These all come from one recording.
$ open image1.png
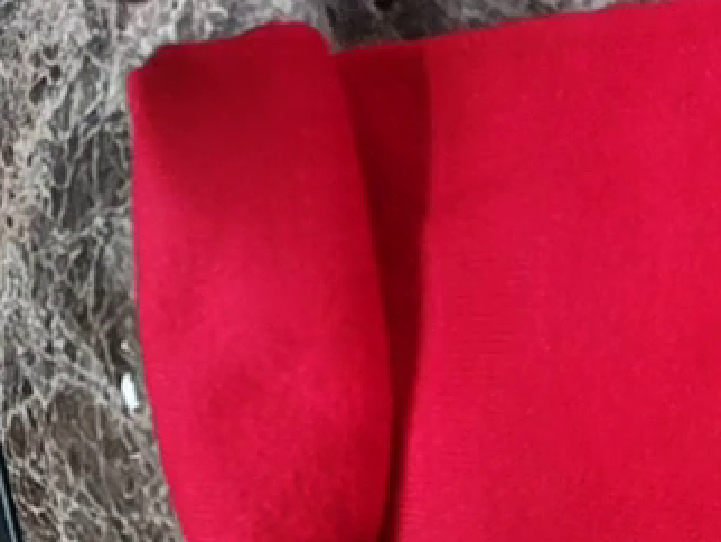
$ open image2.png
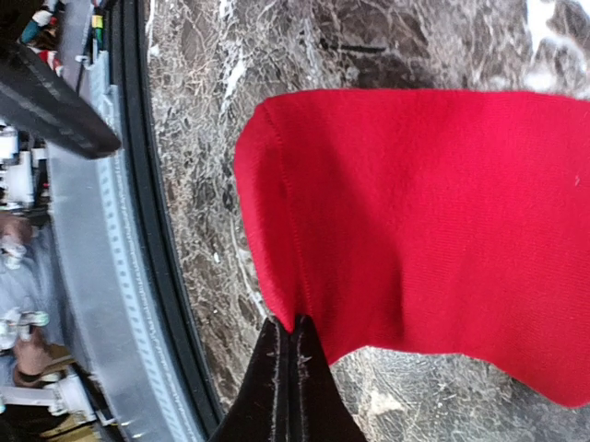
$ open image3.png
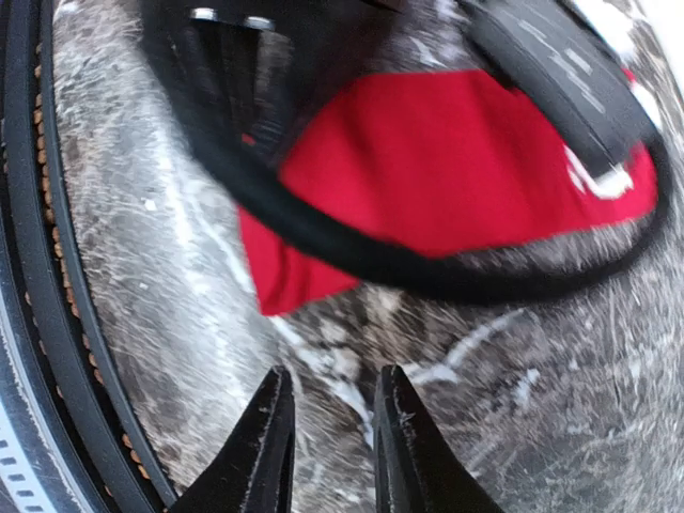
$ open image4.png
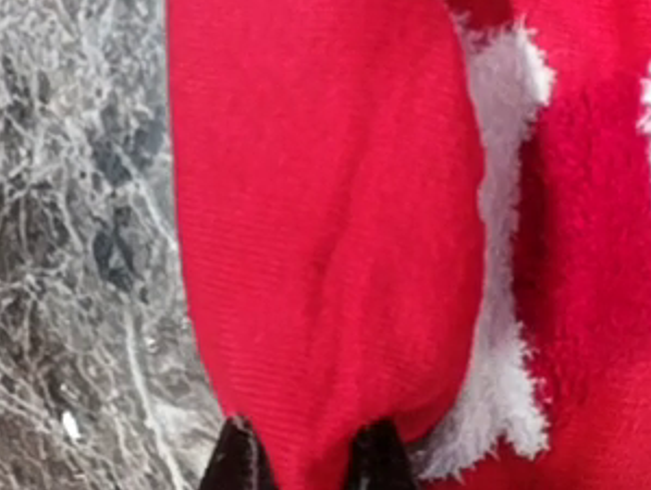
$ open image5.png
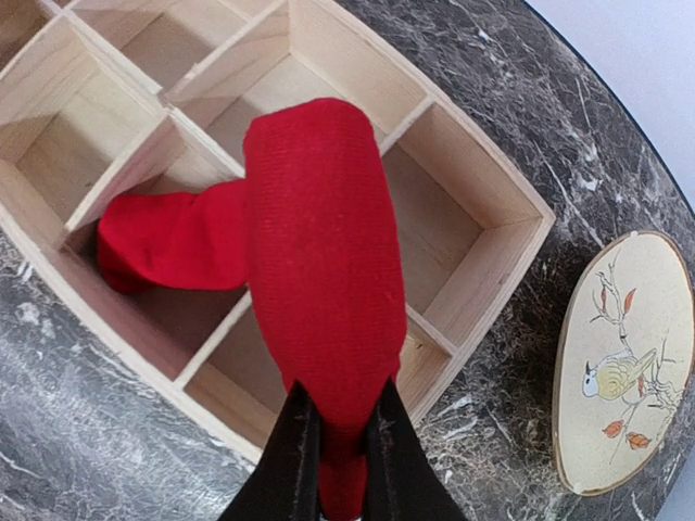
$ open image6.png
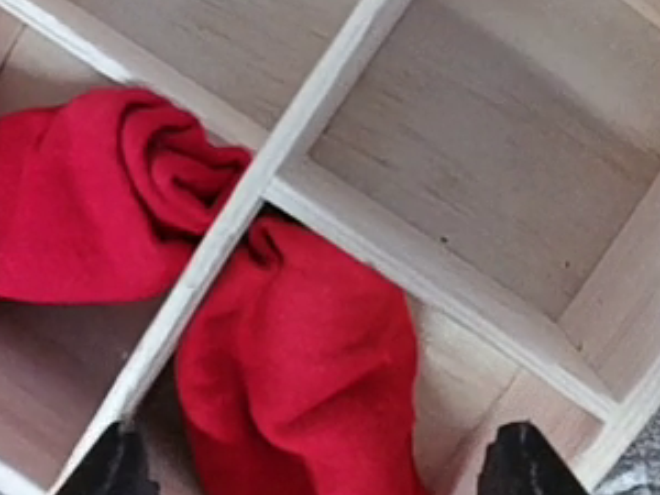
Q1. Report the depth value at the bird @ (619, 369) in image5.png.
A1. That's 21.2 cm.

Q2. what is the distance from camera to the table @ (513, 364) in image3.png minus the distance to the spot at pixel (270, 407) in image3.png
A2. Just about 8.3 cm.

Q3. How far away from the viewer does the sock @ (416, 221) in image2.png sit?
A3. I'd estimate 8.3 cm.

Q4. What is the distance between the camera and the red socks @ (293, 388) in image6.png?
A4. Depth: 14.9 cm.

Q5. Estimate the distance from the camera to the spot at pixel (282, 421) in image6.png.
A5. 15.2 cm or so.

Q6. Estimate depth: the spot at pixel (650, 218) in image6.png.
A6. The depth is 15.6 cm.

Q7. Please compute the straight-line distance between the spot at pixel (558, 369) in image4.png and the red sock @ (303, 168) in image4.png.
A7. Around 3.7 cm.

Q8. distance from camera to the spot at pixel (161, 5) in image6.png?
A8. Looks like 16.3 cm.

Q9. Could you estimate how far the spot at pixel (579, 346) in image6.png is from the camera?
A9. The camera is 15.1 cm from the spot at pixel (579, 346) in image6.png.

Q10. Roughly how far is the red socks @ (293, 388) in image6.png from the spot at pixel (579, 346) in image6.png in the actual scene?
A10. ~6.0 cm

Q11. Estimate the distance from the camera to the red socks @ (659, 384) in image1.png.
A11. Roughly 6.0 cm.

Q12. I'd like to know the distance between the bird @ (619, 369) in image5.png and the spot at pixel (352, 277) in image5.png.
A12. Close to 26.4 cm.

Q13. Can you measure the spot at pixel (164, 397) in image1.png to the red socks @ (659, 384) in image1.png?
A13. They're about 4.8 cm apart.

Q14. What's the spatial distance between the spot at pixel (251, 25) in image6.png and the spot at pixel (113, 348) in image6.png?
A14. 8.4 cm or so.

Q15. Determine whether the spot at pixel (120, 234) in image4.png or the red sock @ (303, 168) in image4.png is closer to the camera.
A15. The red sock @ (303, 168) in image4.png, by the look of it.

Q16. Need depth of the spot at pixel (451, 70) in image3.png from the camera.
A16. 14.7 cm or so.

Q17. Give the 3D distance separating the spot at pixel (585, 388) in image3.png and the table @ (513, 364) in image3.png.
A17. I get 5.0 cm.

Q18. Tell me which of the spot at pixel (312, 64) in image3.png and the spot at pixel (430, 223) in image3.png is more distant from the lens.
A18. My answer is the spot at pixel (430, 223) in image3.png.

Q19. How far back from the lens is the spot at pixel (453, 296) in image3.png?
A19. About 14.5 cm.

